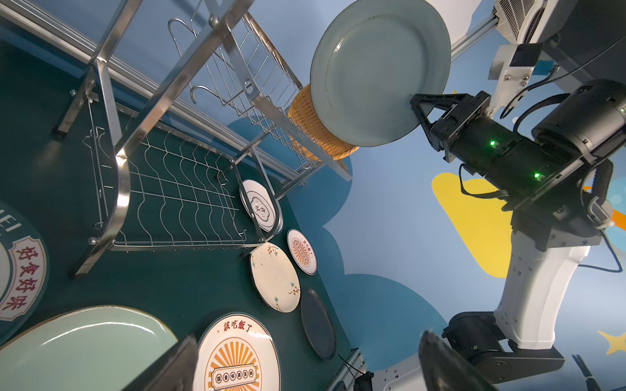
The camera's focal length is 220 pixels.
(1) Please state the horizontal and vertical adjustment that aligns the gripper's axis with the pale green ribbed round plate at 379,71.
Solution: Shift 11.4 cm right and 11.6 cm up.
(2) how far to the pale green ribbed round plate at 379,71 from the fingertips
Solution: About 38.6 cm straight-line.
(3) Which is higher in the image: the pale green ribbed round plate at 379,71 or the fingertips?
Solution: In the image, the pale green ribbed round plate at 379,71 appears higher than the fingertips.
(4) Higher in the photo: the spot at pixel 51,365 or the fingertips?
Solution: In the photo, the fingertips appear higher than the spot at pixel 51,365.
